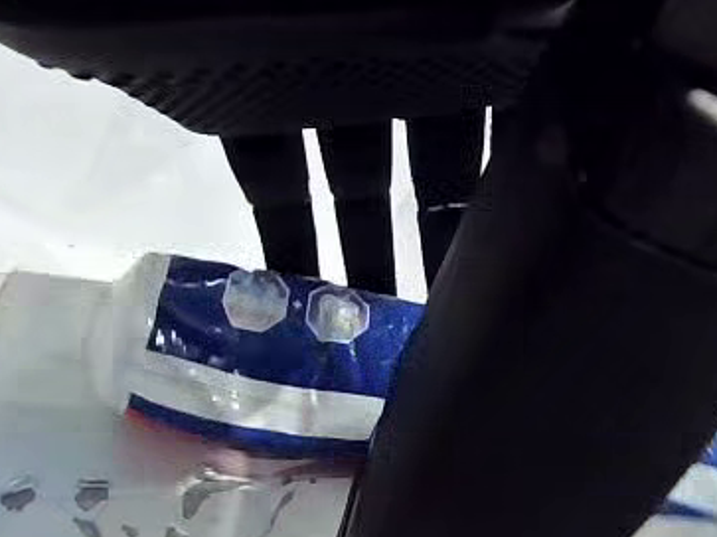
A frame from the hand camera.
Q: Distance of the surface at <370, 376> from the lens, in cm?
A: 11.6 cm
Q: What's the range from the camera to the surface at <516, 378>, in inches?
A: 1.9 in
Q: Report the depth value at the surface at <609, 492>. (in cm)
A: 5.2 cm
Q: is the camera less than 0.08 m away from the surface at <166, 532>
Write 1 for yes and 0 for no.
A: 0
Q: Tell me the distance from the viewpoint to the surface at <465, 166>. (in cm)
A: 12.7 cm
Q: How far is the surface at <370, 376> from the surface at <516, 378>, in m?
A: 0.069 m
